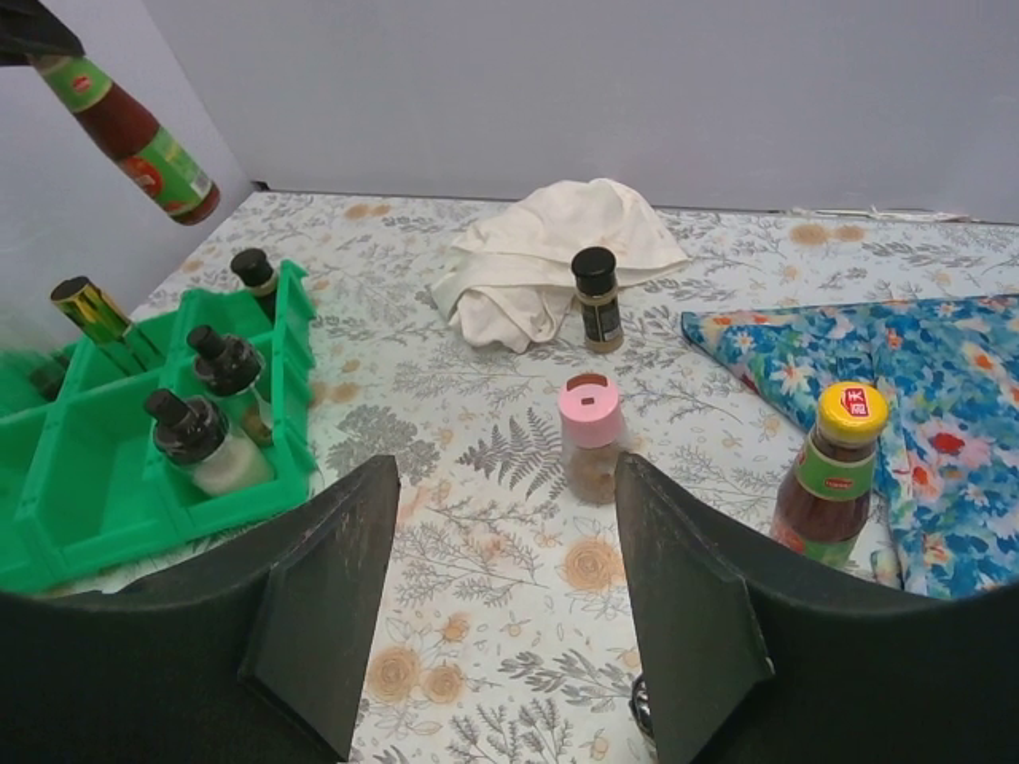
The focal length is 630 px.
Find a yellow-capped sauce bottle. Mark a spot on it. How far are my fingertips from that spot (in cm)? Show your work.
Where the fingertips would meet: at (504, 469), depth ≈ 14.9 cm
Yellow-capped sauce bottle: at (822, 505), depth ≈ 36.2 cm
Ahead = object depth - fingertip depth = 36.2 - 14.9 = 21.3 cm
Right of the fingertips ≈ 18.3 cm
Down from the fingertips ≈ 4.9 cm
Straight-line distance = √(ahead² + right² + down²) = √(21.3² + 18.3² + 4.9²) = 28.5 cm
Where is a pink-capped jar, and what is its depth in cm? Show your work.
Pixel: (596, 438)
Opposite edges: (563, 440), (628, 436)
Apparent size = √((628 - 563)² + (440 - 436)²) = 65 px
Physical size ≈ 5.1 cm
Depth = focal length × physical size / apparent size = 630 × 5.1 / 65 = 49.4 cm
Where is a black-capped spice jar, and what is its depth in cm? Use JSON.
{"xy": [593, 266], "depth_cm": 56.4}
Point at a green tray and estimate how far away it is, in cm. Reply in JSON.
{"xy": [93, 500], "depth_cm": 62.2}
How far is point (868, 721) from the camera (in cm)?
5.1
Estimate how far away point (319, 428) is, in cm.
65.1
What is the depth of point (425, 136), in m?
0.857
